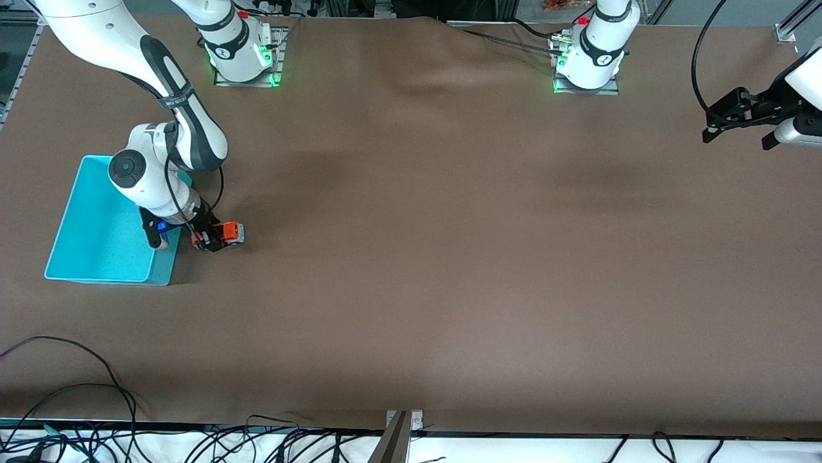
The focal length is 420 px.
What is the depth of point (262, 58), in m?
1.242
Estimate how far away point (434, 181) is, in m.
1.148
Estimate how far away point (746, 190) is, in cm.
114.6
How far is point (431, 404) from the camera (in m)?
0.974
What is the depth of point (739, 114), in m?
0.589
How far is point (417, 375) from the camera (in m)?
0.992
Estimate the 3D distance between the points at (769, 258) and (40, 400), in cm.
182.9
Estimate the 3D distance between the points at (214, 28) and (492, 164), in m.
0.811
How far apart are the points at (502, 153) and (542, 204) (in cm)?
18.2
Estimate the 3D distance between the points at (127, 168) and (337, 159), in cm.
53.5
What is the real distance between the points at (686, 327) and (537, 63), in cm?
83.3
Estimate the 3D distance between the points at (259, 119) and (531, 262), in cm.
86.5
